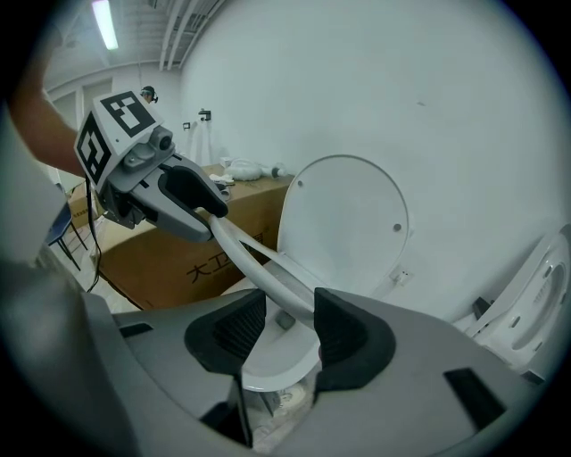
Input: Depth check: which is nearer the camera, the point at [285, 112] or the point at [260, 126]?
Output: The point at [285, 112] is closer to the camera.
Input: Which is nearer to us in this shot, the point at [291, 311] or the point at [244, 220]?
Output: The point at [291, 311], I think.
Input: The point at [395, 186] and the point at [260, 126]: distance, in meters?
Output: Estimated: 0.780 metres.
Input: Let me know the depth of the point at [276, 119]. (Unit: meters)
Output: About 0.593 metres.
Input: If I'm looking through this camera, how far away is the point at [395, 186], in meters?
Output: The point at [395, 186] sits about 0.225 metres away.
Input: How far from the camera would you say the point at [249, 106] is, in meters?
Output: The depth is 0.680 metres.
